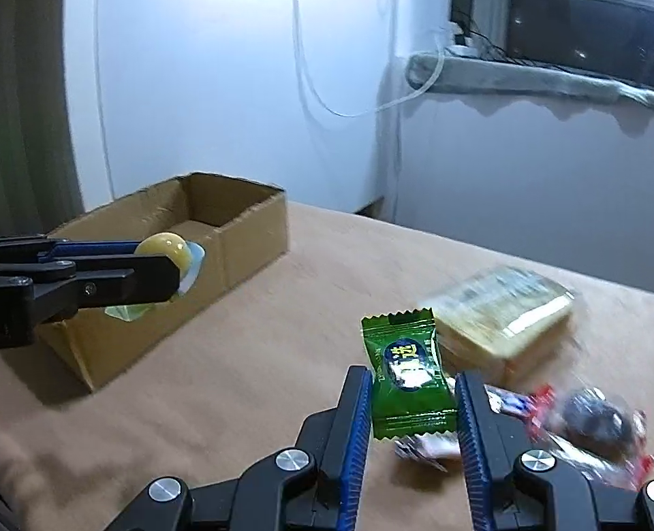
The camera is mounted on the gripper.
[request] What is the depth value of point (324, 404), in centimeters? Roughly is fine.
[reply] It's about 25 cm away.
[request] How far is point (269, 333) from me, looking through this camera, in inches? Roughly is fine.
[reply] It's 12 in away.
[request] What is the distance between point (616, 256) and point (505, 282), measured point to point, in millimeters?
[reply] Just about 557 mm.
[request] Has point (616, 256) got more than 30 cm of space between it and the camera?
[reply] Yes
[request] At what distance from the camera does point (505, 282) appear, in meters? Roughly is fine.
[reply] Close to 0.30 m.
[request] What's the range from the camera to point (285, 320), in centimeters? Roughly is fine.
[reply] The camera is 33 cm from point (285, 320).
